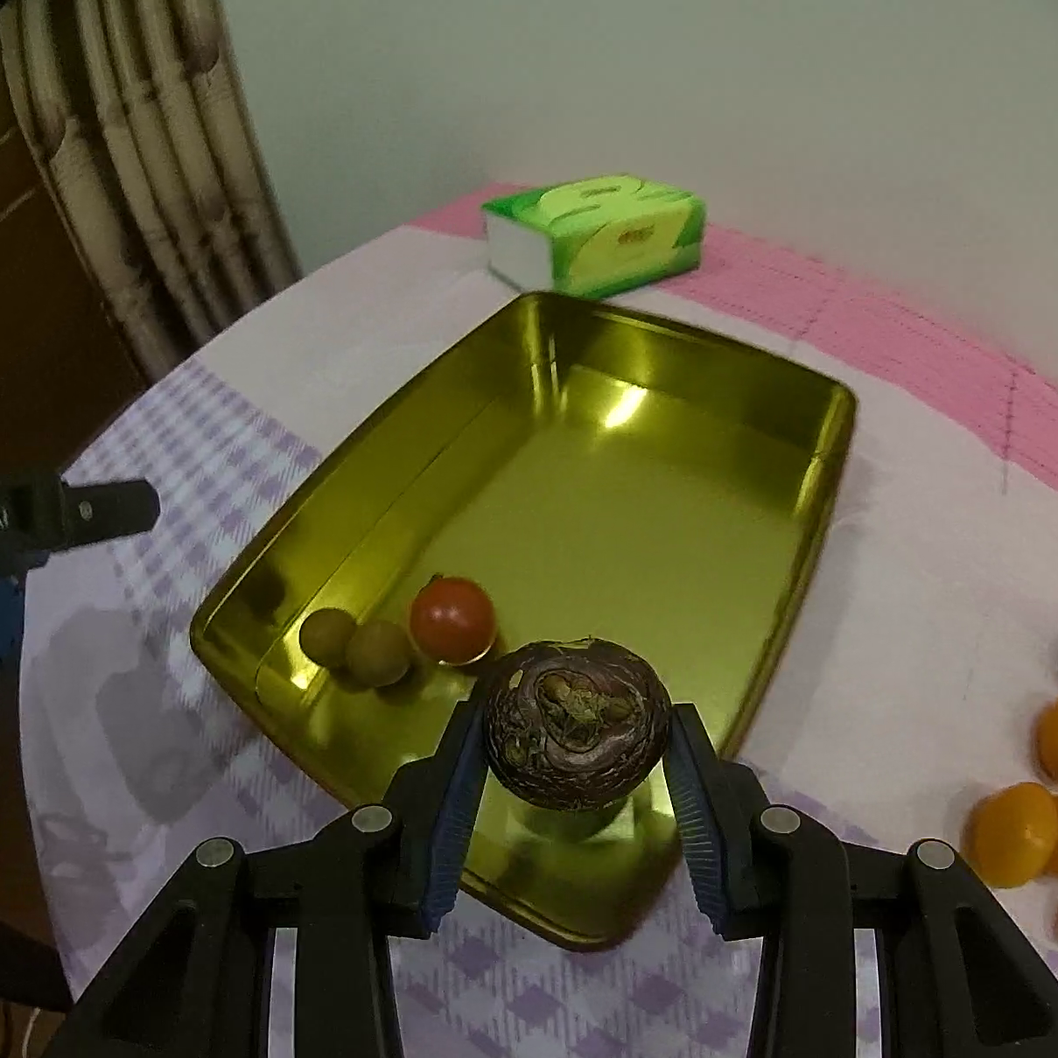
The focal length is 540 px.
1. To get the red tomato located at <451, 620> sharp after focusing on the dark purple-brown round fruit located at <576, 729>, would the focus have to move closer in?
No
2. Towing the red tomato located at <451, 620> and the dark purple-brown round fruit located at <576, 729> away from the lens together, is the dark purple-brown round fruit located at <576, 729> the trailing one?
Yes
